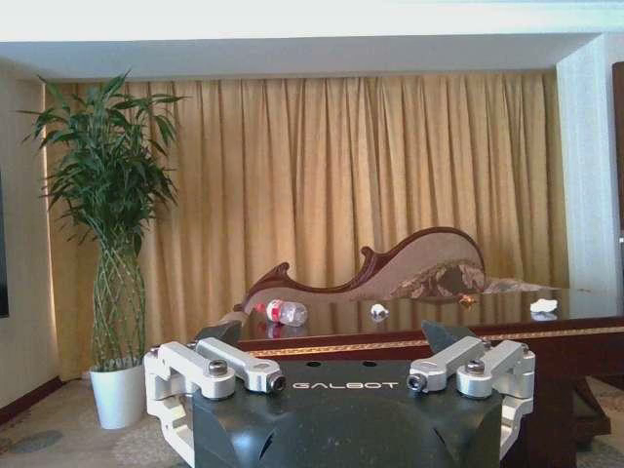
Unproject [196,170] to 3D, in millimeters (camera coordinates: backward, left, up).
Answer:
(-3050, 932, 547)

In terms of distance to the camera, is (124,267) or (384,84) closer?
(124,267)

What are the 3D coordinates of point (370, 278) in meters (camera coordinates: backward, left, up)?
(-2.604, -0.387, -0.267)

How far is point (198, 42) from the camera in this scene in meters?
2.318

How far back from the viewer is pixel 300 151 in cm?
313.2

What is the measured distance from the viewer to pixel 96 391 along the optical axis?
224.8 centimetres

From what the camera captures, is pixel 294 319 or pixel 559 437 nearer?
pixel 294 319

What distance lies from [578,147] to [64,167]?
11.298 feet

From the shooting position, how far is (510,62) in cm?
286.8

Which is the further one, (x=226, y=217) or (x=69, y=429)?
(x=226, y=217)

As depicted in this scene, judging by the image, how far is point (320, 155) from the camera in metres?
3.110

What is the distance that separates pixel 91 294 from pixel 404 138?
2.829 metres

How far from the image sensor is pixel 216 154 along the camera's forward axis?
3062 millimetres

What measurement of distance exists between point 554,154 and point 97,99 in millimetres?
3518

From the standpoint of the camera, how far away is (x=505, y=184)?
127.23 inches

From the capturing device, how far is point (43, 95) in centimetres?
294.7

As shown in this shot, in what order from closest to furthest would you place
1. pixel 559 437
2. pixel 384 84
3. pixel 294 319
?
pixel 294 319
pixel 559 437
pixel 384 84

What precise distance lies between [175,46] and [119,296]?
1.589 metres

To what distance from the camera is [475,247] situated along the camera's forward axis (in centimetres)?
265.1

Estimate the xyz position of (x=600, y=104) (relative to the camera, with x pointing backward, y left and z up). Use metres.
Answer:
(-2.477, -1.859, 0.871)

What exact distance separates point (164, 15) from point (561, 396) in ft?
9.043

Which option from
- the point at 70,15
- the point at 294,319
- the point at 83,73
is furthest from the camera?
the point at 83,73

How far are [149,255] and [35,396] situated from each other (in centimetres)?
122.0
